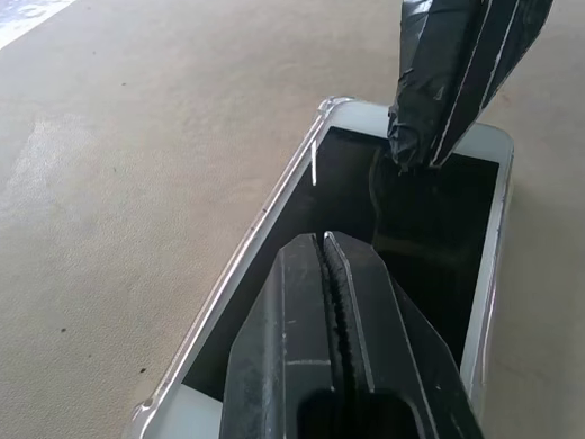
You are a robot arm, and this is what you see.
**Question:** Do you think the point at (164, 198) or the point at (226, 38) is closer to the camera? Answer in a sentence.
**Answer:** Between the point at (226, 38) and the point at (164, 198), the nearer to the camera turns out to be the point at (164, 198).

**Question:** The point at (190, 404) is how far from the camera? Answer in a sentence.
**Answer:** The range from the camera to the point at (190, 404) is 3.6 inches.

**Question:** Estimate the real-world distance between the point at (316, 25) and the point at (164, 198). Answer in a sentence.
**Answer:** Between the point at (316, 25) and the point at (164, 198), the distance is 4.4 inches.

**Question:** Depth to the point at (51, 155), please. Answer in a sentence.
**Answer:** Seen from the camera, the point at (51, 155) lies at a depth of 5.4 inches.

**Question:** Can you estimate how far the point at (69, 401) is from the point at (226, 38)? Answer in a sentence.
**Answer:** Taking depth into account, the point at (226, 38) and the point at (69, 401) are 5.8 inches apart.

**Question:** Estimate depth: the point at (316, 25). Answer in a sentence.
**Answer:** The z-distance from the camera to the point at (316, 25) is 7.6 inches.

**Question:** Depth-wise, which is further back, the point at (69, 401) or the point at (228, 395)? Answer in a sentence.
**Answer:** Comparing the point at (228, 395) and the point at (69, 401), the more distant object is the point at (69, 401).

